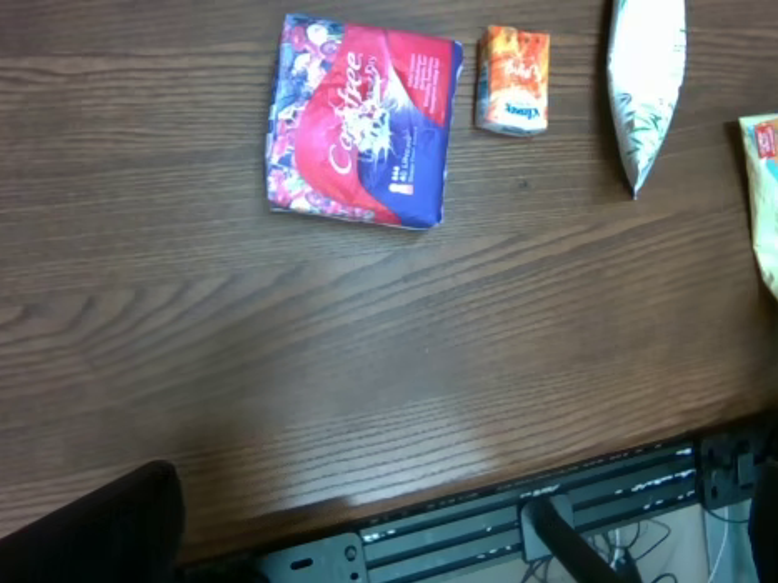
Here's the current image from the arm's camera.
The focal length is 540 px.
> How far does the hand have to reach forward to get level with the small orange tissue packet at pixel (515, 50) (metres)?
0.386
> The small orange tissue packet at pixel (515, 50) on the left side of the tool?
no
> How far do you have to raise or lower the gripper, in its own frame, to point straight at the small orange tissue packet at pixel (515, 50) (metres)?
up: 0.063
